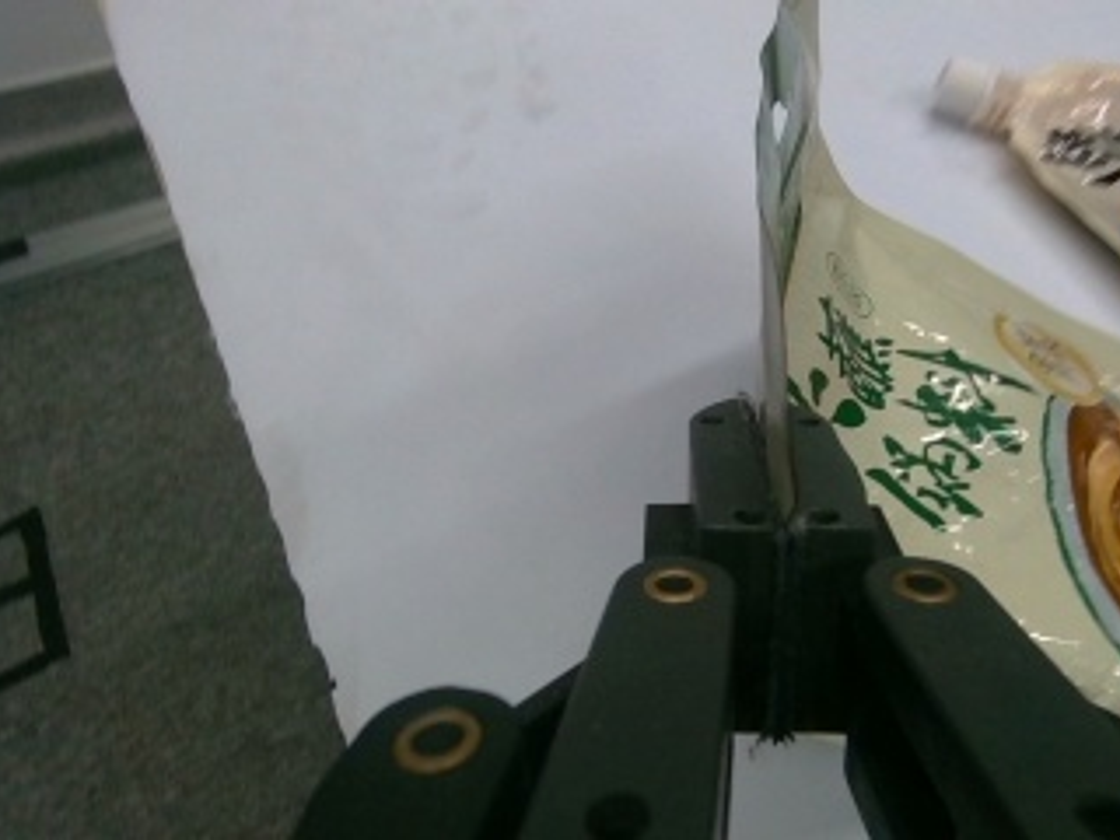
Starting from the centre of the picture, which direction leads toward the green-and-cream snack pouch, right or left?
right
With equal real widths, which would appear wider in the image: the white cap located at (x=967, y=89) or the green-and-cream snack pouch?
the green-and-cream snack pouch
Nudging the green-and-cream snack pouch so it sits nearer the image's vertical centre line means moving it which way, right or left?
left
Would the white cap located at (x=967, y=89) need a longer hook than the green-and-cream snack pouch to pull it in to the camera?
yes
